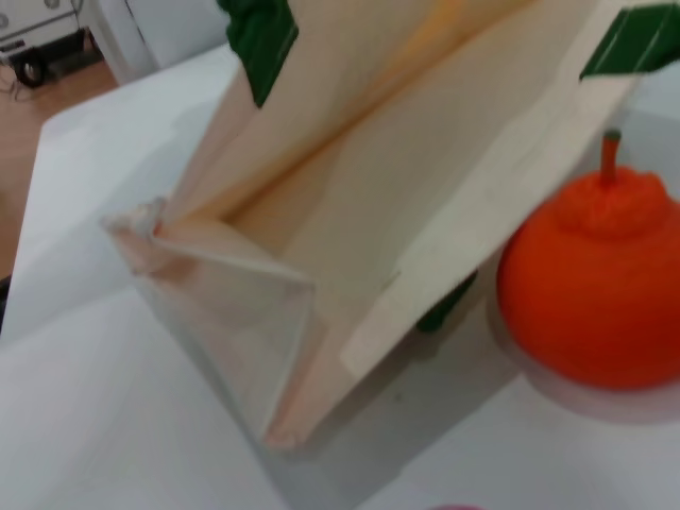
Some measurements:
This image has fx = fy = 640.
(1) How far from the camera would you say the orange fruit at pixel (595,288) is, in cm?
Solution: Around 23 centimeters.
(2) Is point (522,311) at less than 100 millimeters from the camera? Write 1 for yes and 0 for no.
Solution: 0
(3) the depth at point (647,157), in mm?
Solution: Around 365 millimeters.
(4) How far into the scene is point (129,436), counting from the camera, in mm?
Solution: Around 300 millimeters.
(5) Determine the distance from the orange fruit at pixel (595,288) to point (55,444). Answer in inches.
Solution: Around 10 inches.
